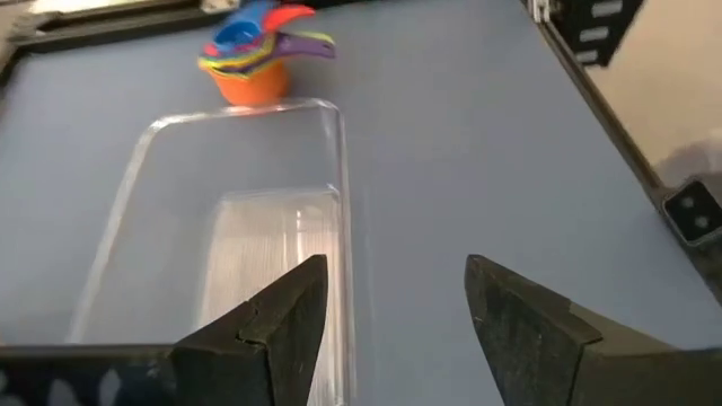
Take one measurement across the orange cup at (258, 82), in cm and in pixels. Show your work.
Actual size ≈ 7.5 cm
Edges: (219, 88), (287, 79)
Size in the image = √((287 − 219)² + (88 − 79)²) = 69 px
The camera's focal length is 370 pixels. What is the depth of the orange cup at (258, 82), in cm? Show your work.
Distance = focal length × actual size / size in the image = 370 × 7.5 / 69 = 40.2 cm
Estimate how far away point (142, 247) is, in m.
0.340
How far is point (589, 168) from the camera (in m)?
0.343
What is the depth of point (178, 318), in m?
0.297
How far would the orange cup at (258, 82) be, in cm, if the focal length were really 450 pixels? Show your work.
Distance = focal length × actual size / size in the image = 450 × 7.5 / 69 = 48.9 cm
